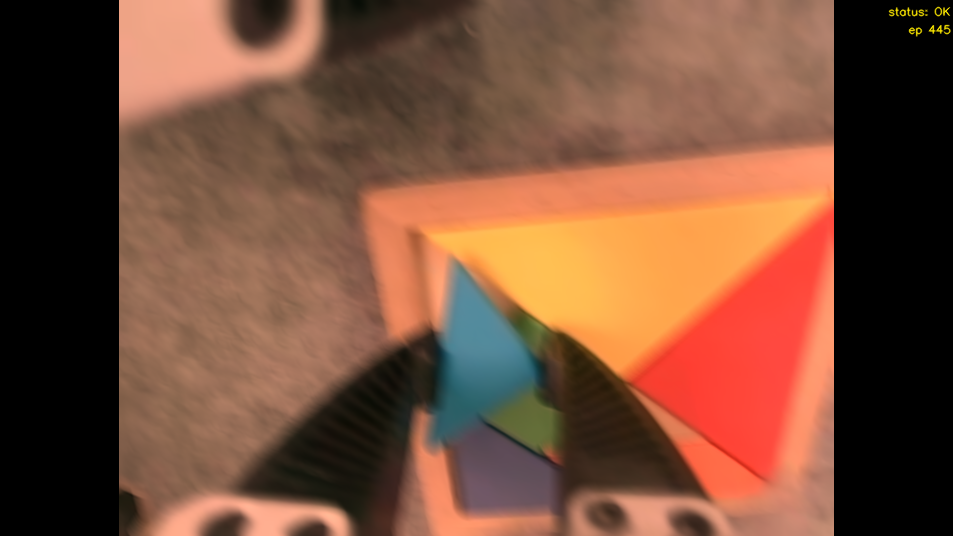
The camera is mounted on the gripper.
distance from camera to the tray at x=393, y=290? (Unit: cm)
13.3
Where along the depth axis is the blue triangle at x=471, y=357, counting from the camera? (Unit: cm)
12.2
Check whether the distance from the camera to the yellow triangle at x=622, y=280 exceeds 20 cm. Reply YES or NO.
NO
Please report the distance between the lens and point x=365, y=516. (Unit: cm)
7.5
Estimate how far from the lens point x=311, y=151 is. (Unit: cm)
12.1
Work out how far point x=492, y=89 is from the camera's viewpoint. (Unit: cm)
11.8
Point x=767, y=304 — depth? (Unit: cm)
13.4
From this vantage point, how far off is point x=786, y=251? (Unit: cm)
12.8
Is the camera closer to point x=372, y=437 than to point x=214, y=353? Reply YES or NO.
YES
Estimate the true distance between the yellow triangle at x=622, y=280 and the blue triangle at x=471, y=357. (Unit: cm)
4.3
